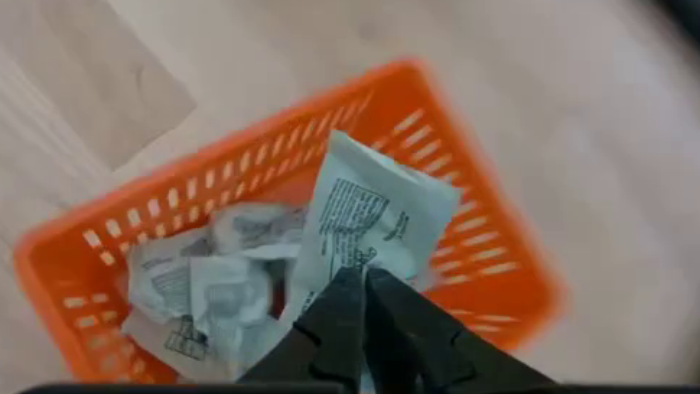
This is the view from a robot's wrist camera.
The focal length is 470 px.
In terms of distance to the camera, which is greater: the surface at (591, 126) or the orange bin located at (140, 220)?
the surface at (591, 126)
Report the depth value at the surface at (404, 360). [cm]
7.4 cm
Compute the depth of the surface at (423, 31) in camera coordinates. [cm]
27.6 cm
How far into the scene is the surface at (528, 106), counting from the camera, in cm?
29.2 cm
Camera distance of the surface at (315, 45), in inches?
9.7 in
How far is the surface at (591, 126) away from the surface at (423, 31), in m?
0.125 m
